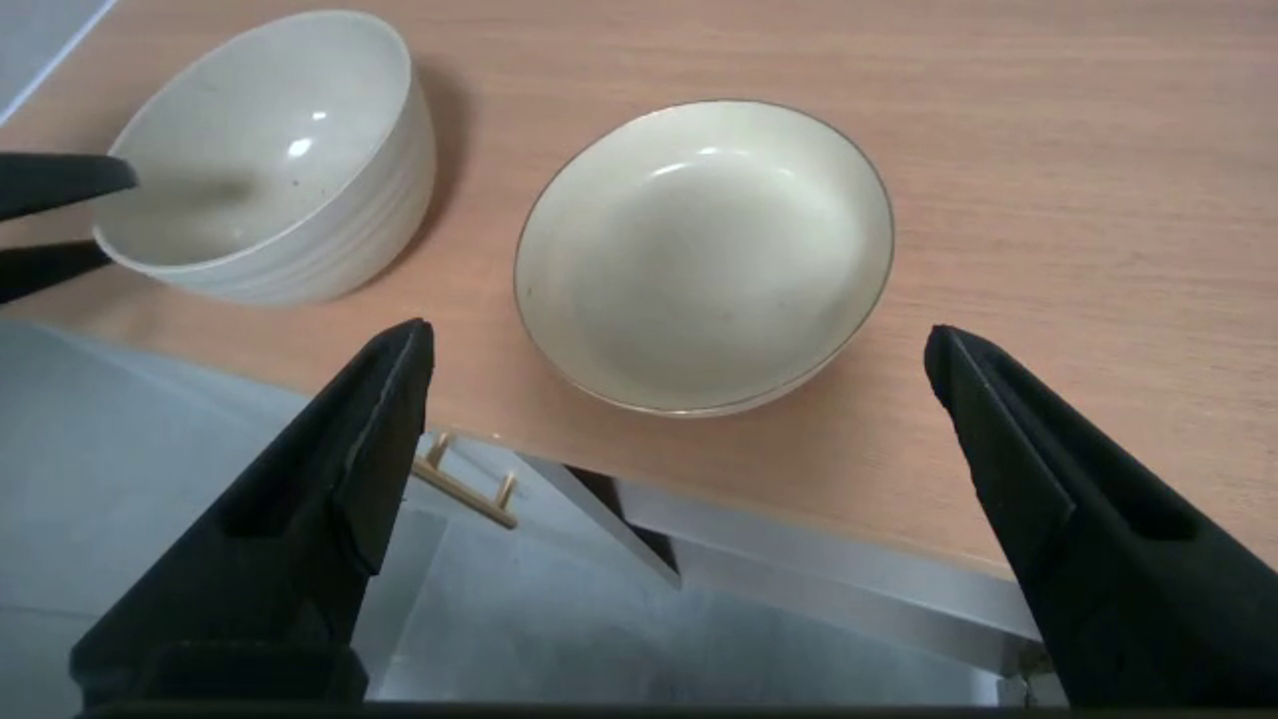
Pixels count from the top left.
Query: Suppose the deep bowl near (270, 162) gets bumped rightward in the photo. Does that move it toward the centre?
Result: yes
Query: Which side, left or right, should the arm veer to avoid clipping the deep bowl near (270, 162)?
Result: right
